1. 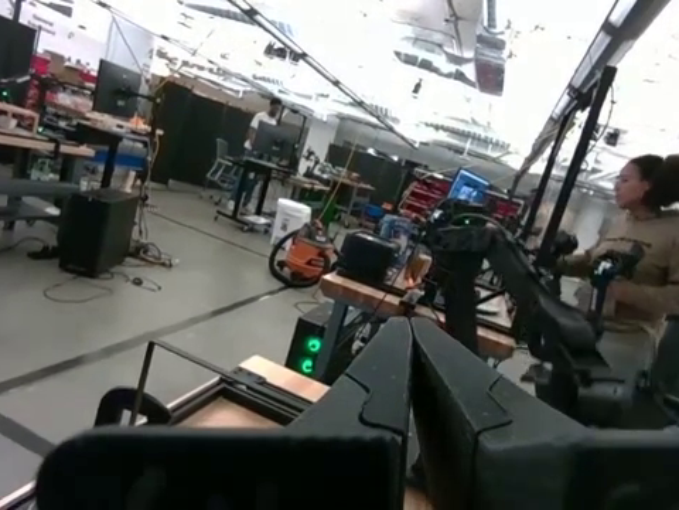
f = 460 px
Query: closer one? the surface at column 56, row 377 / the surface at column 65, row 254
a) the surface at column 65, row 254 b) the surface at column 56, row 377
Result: b) the surface at column 56, row 377
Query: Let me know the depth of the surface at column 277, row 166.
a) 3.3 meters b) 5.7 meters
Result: b) 5.7 meters
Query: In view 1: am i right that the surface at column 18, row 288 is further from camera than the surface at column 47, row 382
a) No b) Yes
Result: b) Yes
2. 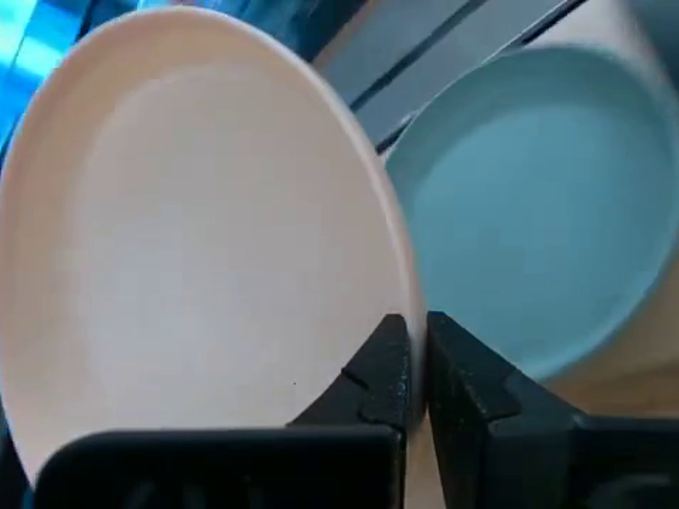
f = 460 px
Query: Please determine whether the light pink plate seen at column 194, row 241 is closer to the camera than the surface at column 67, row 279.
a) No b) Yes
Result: b) Yes
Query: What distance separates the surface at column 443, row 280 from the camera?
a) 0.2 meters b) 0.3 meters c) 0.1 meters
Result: b) 0.3 meters
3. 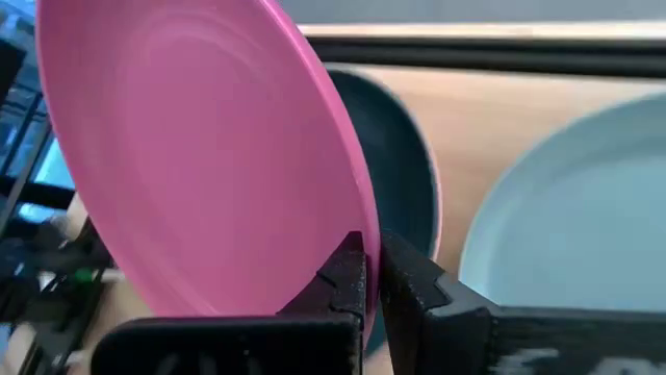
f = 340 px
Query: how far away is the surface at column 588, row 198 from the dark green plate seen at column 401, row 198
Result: 0.1 meters
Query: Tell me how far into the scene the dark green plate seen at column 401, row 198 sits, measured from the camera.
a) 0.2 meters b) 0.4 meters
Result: a) 0.2 meters
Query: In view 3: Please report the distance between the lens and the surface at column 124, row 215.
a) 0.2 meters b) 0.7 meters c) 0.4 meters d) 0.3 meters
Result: a) 0.2 meters
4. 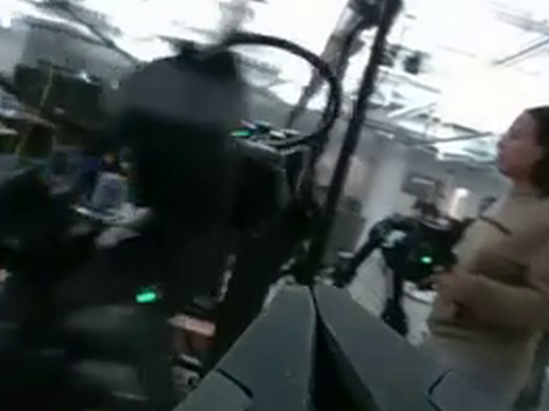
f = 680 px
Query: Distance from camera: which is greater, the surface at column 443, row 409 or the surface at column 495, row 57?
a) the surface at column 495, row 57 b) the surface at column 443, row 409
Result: a) the surface at column 495, row 57
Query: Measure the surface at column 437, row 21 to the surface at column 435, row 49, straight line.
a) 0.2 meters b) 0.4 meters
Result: a) 0.2 meters
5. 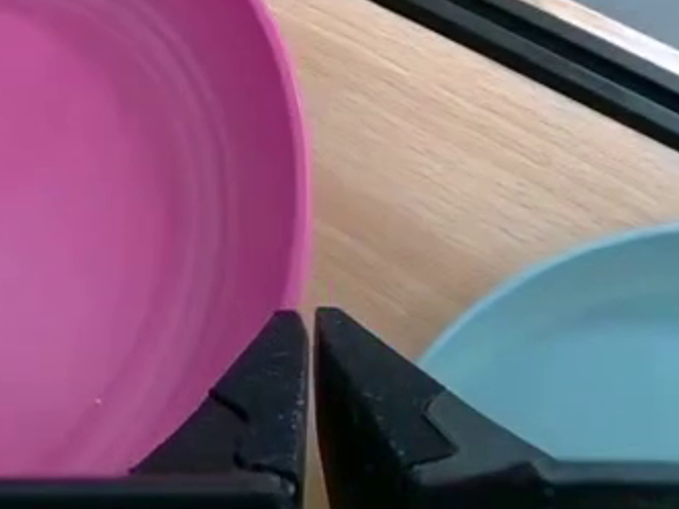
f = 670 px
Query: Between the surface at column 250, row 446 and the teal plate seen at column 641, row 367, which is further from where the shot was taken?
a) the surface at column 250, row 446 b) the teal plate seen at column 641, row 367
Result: b) the teal plate seen at column 641, row 367
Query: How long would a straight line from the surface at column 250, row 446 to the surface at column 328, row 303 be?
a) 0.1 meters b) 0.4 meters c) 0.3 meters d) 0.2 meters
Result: a) 0.1 meters
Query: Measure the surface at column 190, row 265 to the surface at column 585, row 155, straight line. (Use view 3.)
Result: 0.2 meters
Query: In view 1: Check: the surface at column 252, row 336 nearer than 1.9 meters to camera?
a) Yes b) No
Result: b) No
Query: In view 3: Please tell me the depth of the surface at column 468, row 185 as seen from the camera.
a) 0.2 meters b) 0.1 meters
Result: a) 0.2 meters
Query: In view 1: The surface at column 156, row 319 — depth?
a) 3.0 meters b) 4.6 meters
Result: a) 3.0 meters
